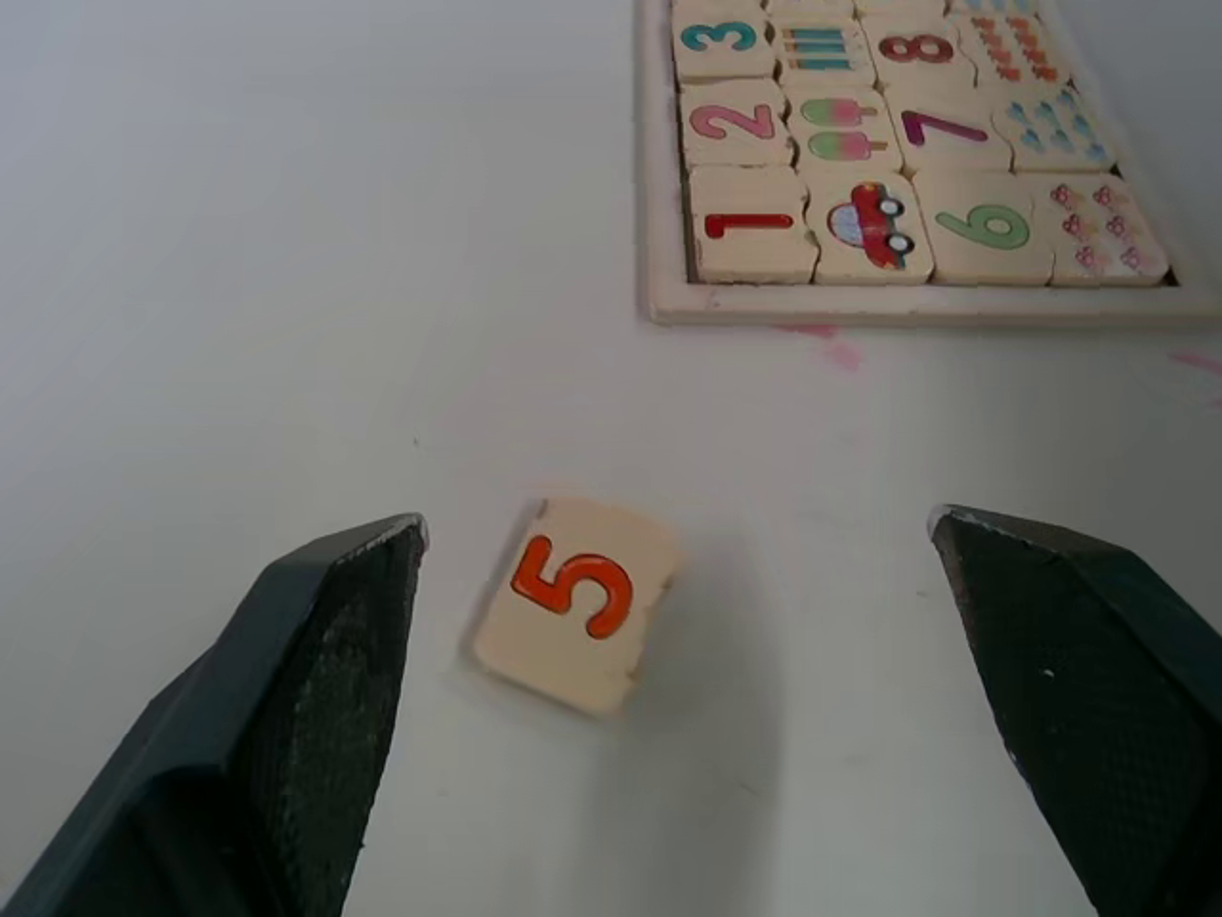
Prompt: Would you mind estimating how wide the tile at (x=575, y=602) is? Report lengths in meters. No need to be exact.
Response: 0.03 m wide.

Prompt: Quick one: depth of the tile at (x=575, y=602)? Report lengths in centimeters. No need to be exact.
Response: Somewhere near 13 cm.

